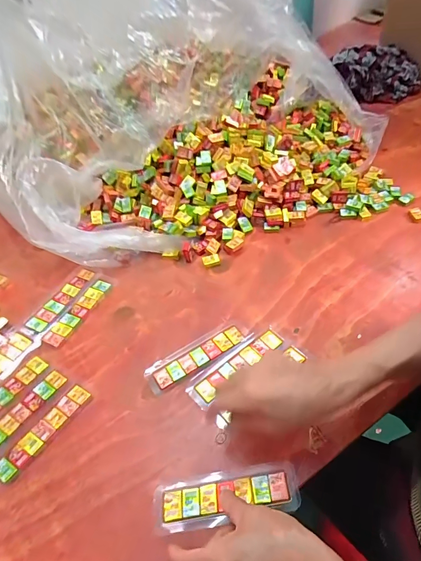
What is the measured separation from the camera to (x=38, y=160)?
0.56 metres

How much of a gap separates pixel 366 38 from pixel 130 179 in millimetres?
1025

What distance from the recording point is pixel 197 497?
0.30m

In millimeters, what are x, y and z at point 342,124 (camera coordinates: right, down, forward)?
(262, -290, 696)

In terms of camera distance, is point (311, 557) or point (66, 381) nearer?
point (311, 557)

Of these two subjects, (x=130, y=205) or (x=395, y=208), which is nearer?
(x=395, y=208)

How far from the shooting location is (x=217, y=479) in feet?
0.99

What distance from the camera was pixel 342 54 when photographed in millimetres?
814

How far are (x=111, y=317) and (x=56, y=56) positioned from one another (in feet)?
1.29

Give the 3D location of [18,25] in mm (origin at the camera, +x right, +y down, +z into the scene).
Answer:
(-262, -347, 615)

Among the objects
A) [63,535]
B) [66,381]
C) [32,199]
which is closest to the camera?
[63,535]

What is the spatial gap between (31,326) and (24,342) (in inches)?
1.02

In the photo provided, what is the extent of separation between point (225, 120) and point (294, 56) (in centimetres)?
18.1

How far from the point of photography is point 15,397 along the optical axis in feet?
1.41

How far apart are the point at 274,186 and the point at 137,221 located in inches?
9.18

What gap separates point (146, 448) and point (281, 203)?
0.43 m

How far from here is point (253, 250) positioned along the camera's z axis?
54.7cm

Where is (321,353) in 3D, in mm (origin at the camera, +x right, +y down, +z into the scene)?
(139, 93, 397)

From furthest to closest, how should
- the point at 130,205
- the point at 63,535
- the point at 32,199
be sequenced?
the point at 130,205, the point at 32,199, the point at 63,535

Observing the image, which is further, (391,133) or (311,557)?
(391,133)

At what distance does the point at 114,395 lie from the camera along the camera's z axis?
411mm

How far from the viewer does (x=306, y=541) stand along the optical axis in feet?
0.69

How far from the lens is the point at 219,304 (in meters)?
0.48
